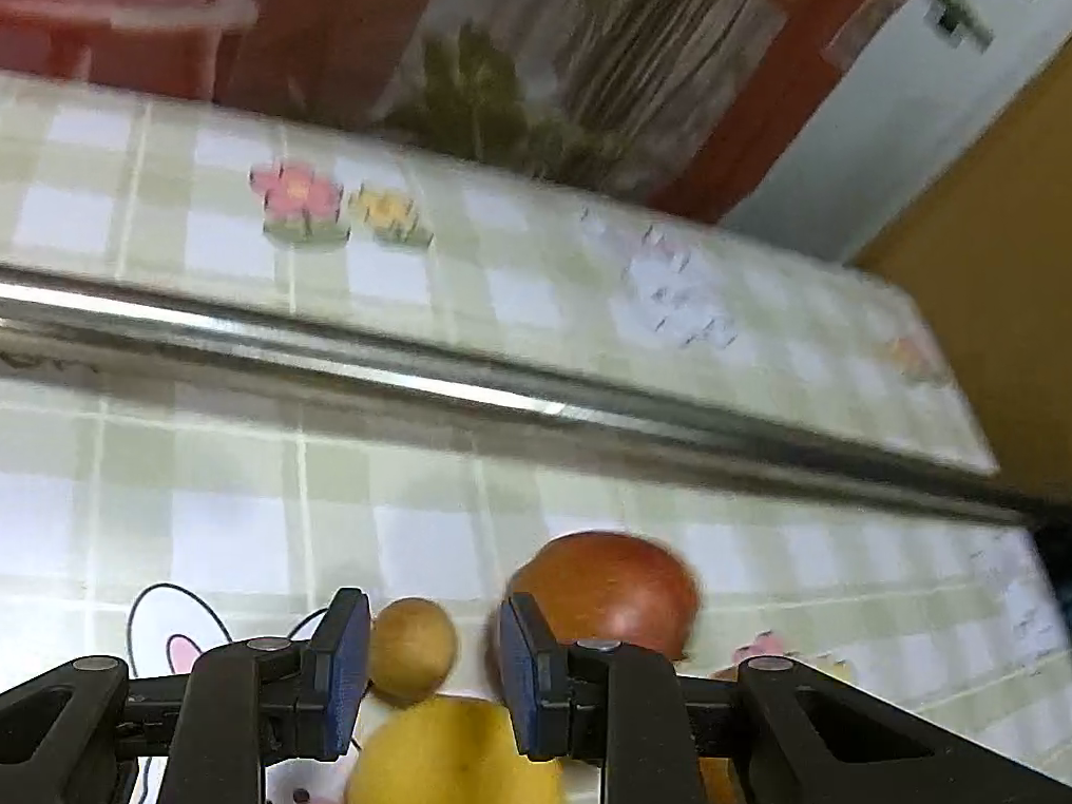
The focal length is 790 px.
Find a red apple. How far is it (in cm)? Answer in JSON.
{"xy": [607, 590], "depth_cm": 20.4}
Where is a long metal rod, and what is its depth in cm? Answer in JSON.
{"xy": [341, 355], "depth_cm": 24.7}
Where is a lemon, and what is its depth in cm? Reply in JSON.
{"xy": [456, 763], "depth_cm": 16.2}
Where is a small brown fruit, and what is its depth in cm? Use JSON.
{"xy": [412, 648], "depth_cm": 20.5}
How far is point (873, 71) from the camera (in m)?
0.839
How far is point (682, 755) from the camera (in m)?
0.074
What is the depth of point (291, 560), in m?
0.228
